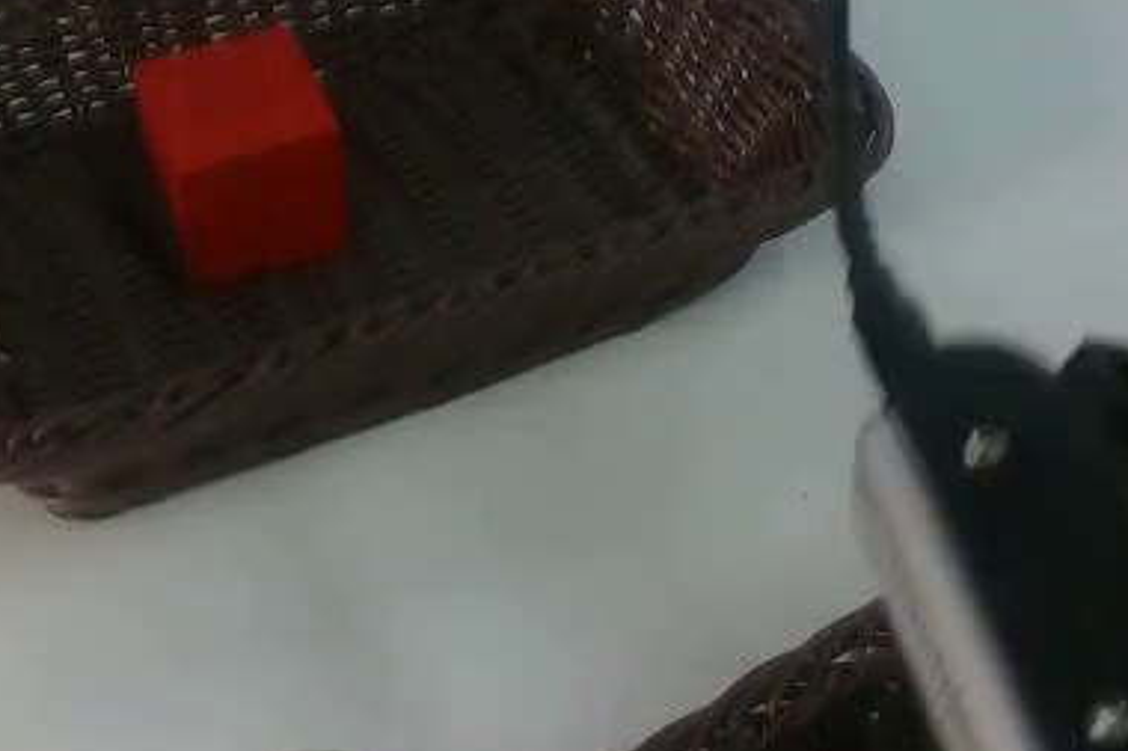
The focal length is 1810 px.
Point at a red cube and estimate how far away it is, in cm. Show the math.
Position in the image: (233, 108)
Edge pixels: (217, 44), (279, 267)
Size in pixels = sqrt((279 - 217)^2 + (267 - 44)^2) = 231 px
Actual size: about 6.8 cm
Depth = focal length * actual size / size in pixels = 1810 * 6.8 / 231 = 53.3 cm
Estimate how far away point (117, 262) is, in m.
0.554
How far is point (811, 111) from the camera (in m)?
0.523
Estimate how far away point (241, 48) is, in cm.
53.3
